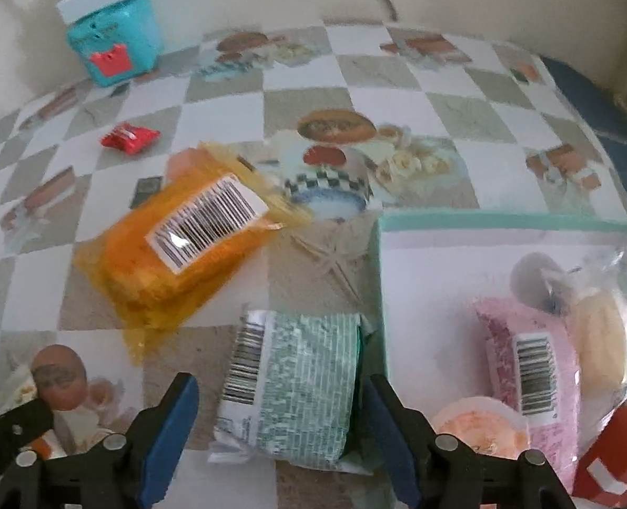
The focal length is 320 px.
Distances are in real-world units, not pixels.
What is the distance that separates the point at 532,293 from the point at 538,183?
9.7cm

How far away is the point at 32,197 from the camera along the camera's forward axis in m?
0.20

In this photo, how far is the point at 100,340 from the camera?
0.14 metres

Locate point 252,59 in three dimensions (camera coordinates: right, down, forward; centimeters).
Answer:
(-5.2, -18.7, 26.3)

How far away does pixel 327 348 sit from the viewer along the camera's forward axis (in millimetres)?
122

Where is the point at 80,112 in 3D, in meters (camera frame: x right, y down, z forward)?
(-0.231, -0.157, 0.247)

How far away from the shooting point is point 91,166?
20.5 centimetres

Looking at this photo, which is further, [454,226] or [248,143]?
[248,143]

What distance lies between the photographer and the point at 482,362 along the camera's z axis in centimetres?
14.0

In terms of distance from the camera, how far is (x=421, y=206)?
0.601ft

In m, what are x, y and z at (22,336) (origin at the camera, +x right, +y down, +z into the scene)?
(-0.190, 0.048, 0.143)

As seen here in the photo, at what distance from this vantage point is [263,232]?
15.2cm

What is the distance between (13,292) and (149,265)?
0.497 ft

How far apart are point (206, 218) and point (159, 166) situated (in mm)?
103

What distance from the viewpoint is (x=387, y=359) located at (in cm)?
11.4

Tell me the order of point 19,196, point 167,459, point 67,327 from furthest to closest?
point 19,196 > point 67,327 > point 167,459

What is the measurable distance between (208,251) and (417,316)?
103 millimetres

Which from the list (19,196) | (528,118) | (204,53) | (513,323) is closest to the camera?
(513,323)

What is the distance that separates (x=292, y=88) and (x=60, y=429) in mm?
288

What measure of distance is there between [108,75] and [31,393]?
1.011 feet

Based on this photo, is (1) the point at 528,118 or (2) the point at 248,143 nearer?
(2) the point at 248,143

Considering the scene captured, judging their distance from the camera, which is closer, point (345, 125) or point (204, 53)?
point (345, 125)

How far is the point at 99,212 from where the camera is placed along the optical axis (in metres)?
0.18
